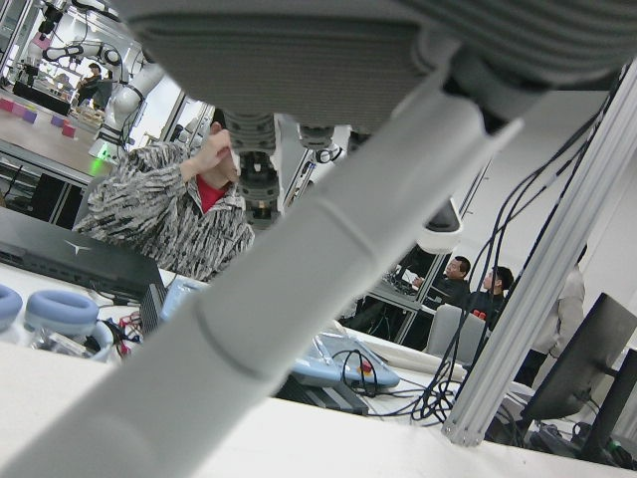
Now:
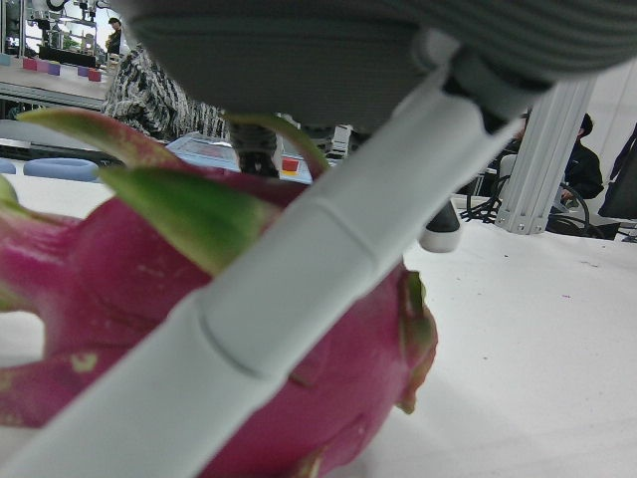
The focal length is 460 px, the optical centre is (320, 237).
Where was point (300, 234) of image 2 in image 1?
moved
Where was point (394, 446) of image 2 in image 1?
out of view
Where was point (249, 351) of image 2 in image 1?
moved
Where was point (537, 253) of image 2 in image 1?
[475, 477]
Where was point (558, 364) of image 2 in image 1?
out of view
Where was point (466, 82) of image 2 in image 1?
on the gripper
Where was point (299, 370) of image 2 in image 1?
out of view
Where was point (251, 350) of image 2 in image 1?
moved
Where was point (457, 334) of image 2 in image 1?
out of view
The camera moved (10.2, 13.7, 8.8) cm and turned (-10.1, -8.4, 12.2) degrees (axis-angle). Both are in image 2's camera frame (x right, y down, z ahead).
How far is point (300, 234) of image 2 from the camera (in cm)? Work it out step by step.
Same point in image 1: it moved, so can't triangulate
Depth by eye ≈ 6.8 cm
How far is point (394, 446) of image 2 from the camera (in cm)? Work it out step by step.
Same point in image 1: out of view, so can't triangulate
Depth by eye ≈ 18.4 cm
